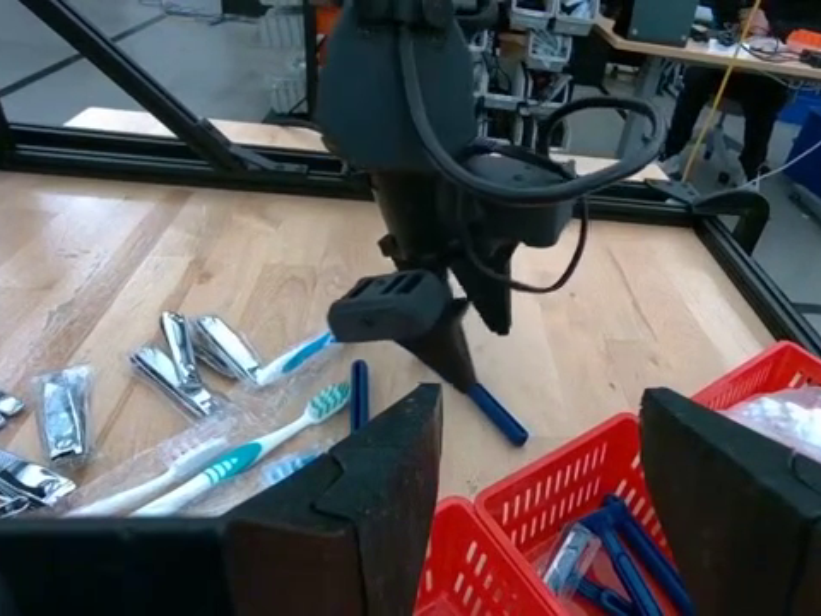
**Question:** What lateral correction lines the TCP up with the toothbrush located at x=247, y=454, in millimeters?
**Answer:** Left by 143 millimeters.

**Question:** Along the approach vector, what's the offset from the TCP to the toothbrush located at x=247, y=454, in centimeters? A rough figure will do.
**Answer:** 17 centimeters.

